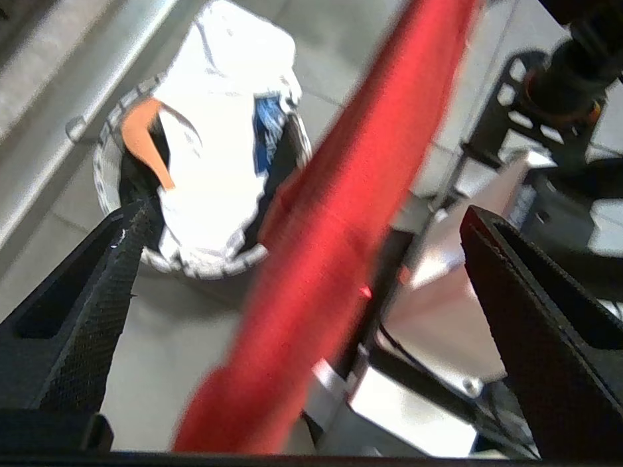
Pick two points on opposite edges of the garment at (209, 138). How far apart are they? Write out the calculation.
Real size ~ 43.2 cm
Opposite edges: (166, 258), (255, 16)
Apparent size = sqrt((255 - 166)**2 + (258 - 16)**2) = 258 px
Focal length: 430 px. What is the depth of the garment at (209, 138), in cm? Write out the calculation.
Distance from the camera = focal length * real size / apparent size = 430 * 43.2 / 258 = 72.0 cm
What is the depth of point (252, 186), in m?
0.758
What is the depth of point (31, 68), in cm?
85.2
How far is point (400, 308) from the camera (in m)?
0.502
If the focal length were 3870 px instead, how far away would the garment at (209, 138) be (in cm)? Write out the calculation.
Distance from the camera = focal length * real size / apparent size = 3870 * 43.2 / 258 = 648.0 cm
